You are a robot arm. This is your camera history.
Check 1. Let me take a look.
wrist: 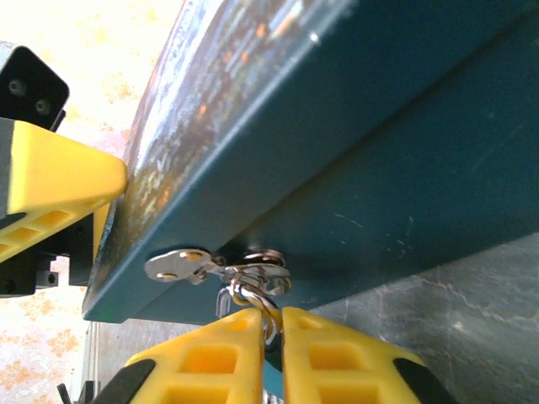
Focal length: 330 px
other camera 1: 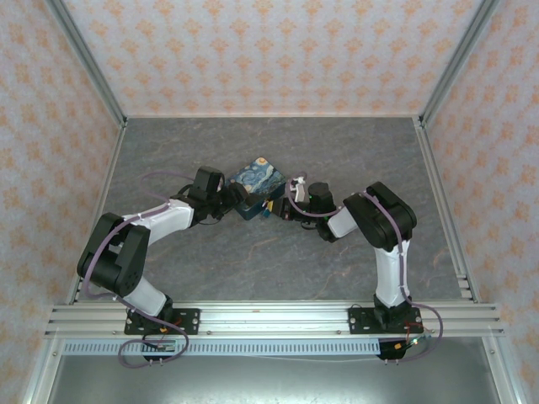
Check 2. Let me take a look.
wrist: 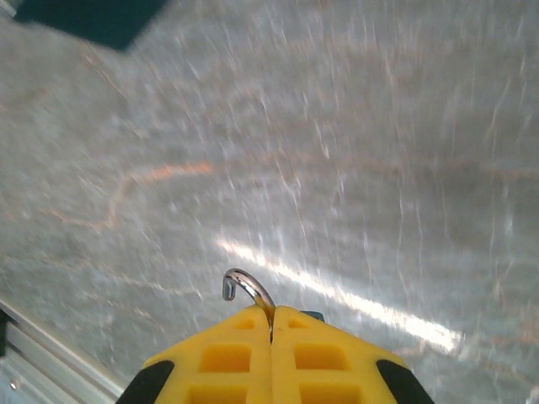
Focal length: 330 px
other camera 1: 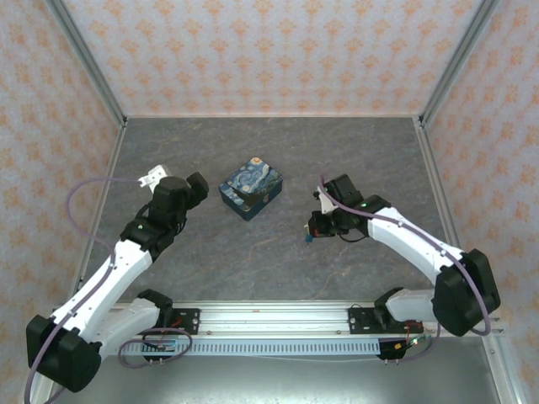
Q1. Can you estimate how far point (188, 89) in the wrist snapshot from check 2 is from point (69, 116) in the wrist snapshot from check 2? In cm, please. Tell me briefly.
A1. Best guess: 12.0 centimetres.

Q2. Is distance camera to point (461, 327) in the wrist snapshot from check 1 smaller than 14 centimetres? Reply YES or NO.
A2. YES

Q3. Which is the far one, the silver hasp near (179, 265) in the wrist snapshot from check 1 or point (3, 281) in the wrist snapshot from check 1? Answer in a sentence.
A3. Point (3, 281) in the wrist snapshot from check 1 is further away.

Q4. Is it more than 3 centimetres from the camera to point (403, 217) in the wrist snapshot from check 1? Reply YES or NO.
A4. YES

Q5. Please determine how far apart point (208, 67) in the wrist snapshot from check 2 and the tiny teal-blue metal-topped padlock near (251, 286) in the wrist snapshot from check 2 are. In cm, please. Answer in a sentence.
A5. That's roughly 15.2 centimetres.

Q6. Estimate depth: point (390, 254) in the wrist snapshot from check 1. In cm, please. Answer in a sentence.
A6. I'd estimate 8.6 centimetres.

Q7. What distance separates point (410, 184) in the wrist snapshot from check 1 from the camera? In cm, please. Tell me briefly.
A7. 6.2 centimetres.

